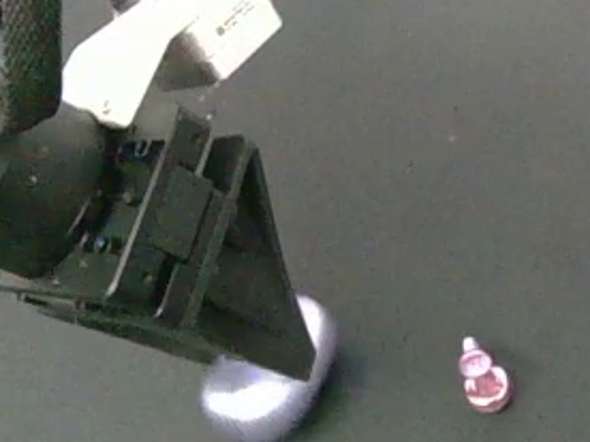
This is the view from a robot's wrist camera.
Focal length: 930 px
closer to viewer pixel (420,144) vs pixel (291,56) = pixel (420,144)
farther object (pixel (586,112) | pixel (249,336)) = pixel (586,112)
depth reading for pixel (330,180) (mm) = 468
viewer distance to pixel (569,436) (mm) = 329
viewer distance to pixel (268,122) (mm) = 520
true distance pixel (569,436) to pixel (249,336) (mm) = 120
